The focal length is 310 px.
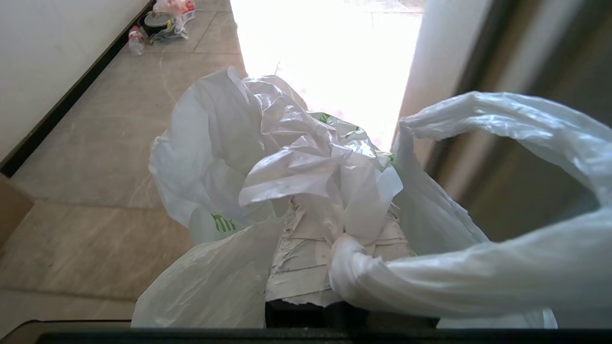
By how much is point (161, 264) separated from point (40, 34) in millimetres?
950

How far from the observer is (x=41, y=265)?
0.786 metres

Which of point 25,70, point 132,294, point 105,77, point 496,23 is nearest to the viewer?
point 496,23

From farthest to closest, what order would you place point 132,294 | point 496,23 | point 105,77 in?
point 105,77 → point 132,294 → point 496,23

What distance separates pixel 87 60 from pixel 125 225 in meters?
0.843

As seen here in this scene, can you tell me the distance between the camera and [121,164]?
99.3 centimetres

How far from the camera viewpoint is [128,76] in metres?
1.305

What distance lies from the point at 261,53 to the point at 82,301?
1.105 m

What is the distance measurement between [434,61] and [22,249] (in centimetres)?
107.0

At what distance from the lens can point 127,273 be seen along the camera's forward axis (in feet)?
2.513

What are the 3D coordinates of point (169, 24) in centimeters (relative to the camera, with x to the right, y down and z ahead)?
(-63.0, -68.3, 141.3)

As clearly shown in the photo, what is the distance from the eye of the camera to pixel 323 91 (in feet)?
3.897

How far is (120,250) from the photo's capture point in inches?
31.73

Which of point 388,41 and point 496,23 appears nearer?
point 496,23

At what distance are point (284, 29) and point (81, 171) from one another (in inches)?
41.72

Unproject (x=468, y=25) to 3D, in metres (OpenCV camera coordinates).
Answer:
(0.129, -0.118, 0.244)

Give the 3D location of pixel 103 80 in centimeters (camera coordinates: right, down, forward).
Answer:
(-85.4, -38.8, 129.1)

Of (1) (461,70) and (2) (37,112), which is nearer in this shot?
(1) (461,70)

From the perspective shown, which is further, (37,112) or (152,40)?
(152,40)

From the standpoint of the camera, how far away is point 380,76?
1.234 m

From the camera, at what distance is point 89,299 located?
730 millimetres

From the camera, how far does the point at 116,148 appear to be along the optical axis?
3.404ft

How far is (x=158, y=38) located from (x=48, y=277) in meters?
1.135
